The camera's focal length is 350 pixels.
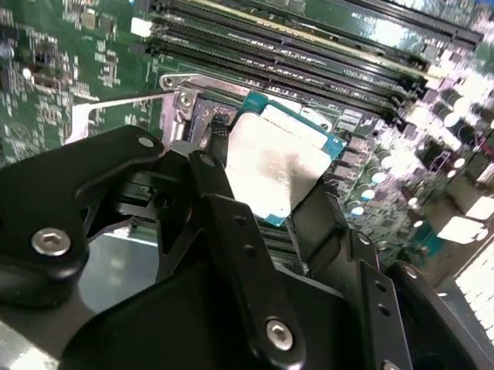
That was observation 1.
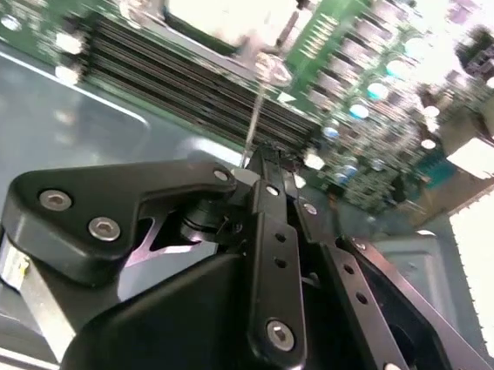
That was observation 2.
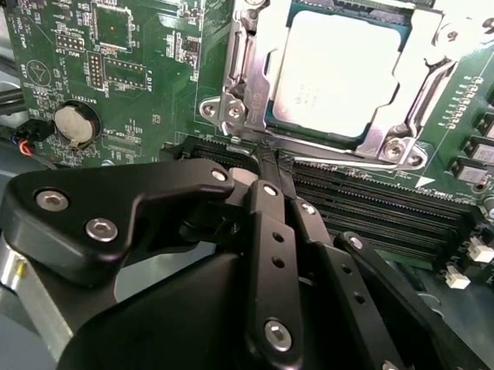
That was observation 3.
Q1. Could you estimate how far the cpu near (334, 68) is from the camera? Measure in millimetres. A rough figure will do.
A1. 130 mm from the camera.

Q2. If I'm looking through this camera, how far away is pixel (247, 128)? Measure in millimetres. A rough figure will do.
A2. Maybe 153 mm.

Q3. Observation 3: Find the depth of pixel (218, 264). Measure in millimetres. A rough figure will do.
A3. 84 mm.

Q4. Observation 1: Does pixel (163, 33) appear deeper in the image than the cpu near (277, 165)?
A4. yes

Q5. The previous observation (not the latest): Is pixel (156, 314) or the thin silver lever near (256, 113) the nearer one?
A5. Pixel (156, 314) is closer to the camera.

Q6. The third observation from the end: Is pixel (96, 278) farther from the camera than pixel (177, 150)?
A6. yes

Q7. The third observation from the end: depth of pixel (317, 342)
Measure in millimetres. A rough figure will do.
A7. The depth is 73 mm.

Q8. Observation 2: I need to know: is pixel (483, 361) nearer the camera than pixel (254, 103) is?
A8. yes

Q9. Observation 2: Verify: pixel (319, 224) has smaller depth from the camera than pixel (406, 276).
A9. yes

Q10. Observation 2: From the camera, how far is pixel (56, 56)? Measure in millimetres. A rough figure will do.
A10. Maybe 201 mm.

